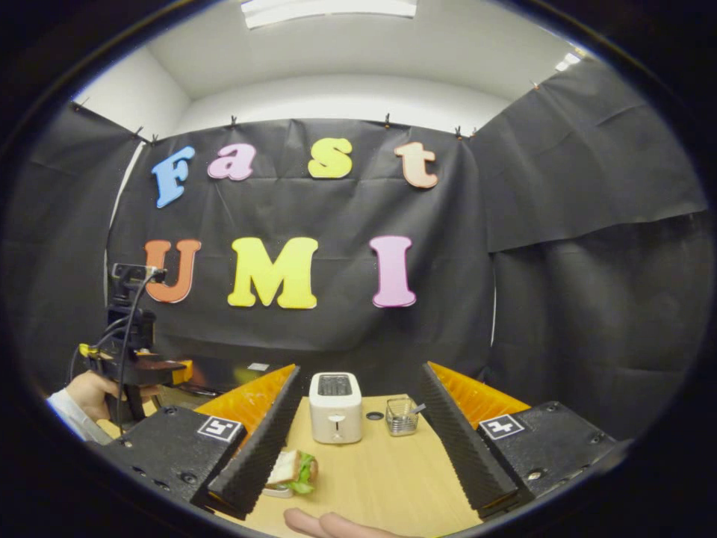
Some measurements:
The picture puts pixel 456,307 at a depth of 92 cm.
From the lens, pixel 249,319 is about 85 cm away.
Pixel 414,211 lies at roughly 97 cm from the camera.
